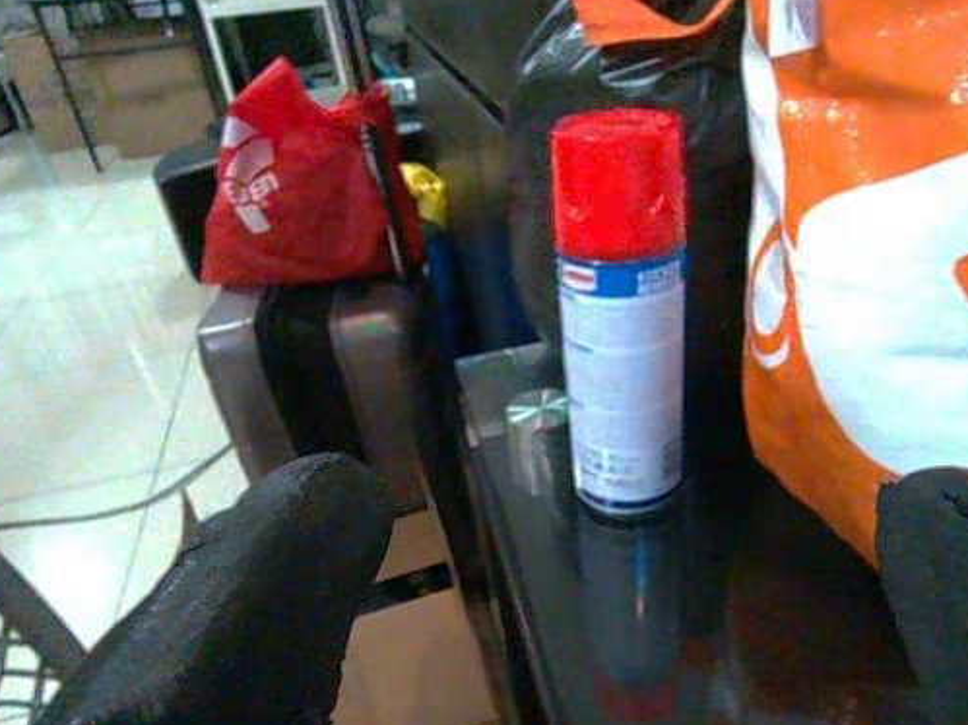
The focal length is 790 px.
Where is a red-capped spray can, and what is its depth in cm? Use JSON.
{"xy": [619, 309], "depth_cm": 35.3}
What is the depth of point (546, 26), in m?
0.424
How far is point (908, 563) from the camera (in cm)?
9.2
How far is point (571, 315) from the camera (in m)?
0.369
